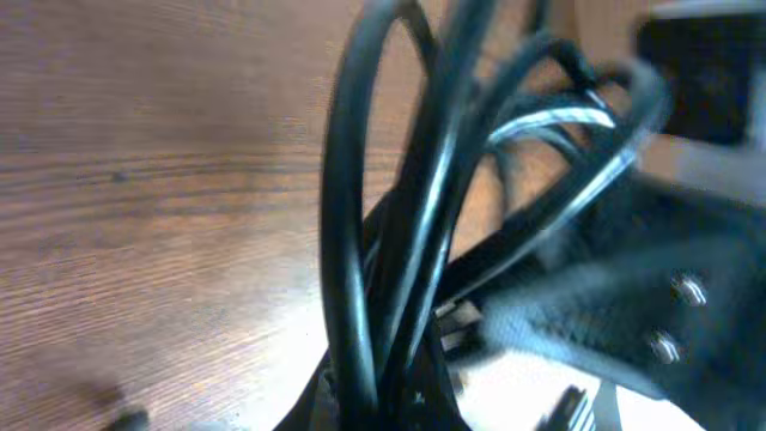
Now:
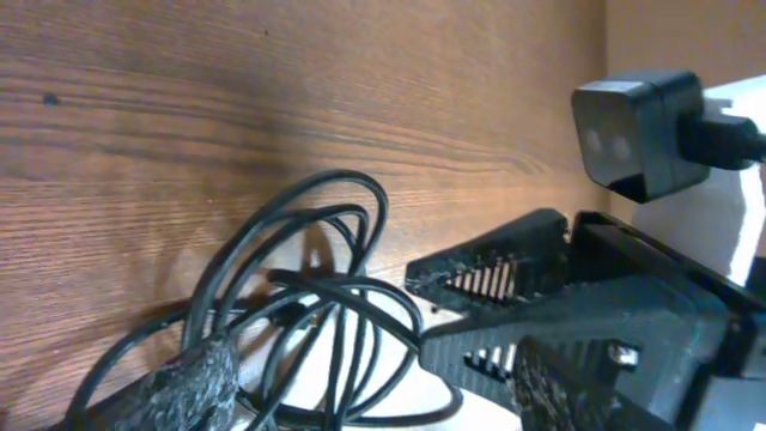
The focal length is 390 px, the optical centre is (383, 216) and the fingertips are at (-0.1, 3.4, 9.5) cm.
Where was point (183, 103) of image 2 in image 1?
[219, 161]
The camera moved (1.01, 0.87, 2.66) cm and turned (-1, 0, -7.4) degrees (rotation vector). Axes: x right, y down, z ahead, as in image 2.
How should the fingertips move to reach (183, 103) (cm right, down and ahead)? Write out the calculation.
Same point in image 1: (219, 161)
Lens distortion: small
Without the rotation = (219, 161) rotated by (1, 0, 7.4) degrees = (227, 133)
Parallax in x = 227 - 183 = 44 px
Pixels from centre = 227 - 383 = -156 px
Depth = (focal length · move right - pixels from centre · move ahead) / parallax = (390 · 1.01 - (-156) · 2.66) / 44 = (393.9 - (-414.96)) / 44 = 808.86 / 44 = 18.4 cm
Right of the camera = (x - centre x) · depth / focal length = (183 - 383) · 18.4 / 390 = -9.4 cm
Down from the camera = (y - centre y) · depth / focal length = (103 - 216) · 18.4 / 390 = -5.3 cm
From the fingertips = (right, down, depth) - fingertips = (-9.4, -5.3, 18.4) - (-0.1, 3.4, 9.5) = (-9.3, -8.7, 8.9) cm
Between the fingers? no
